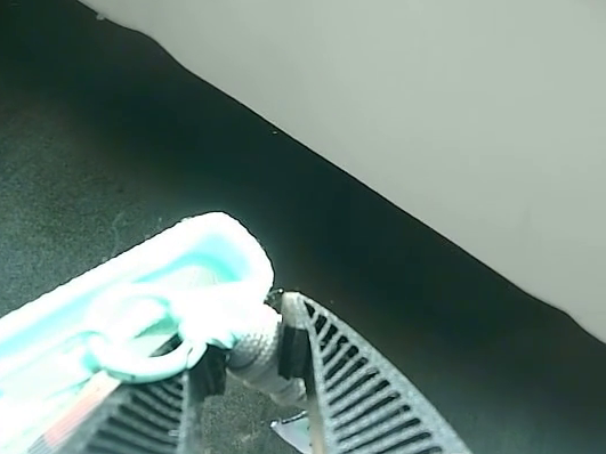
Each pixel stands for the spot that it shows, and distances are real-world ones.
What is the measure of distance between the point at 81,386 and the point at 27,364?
10 millimetres

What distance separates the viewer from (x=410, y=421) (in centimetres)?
9.0

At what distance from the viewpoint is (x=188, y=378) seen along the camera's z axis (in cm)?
10.3

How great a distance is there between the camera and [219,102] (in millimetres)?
316

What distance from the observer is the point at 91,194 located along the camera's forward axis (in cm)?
27.4

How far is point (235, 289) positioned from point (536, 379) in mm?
231

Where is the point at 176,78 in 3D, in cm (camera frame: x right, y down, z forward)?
(-7.7, -9.0, 31.7)

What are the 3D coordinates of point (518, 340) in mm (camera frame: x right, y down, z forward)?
(123, 65, 291)

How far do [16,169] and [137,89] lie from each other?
8.1 centimetres

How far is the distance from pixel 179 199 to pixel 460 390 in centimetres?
18.4

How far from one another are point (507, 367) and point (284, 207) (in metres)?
0.15

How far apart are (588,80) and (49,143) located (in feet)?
0.90

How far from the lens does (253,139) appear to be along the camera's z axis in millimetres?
310

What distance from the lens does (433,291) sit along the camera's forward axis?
11.59 inches

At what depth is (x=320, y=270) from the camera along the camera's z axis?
0.28 metres

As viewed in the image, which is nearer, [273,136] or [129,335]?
[129,335]

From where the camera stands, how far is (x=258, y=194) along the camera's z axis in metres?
0.30

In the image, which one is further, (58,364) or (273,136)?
(273,136)

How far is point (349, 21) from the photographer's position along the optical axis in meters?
0.28

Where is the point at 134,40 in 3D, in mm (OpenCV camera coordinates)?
(-103, -113, 320)

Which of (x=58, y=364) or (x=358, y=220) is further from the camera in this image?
(x=358, y=220)
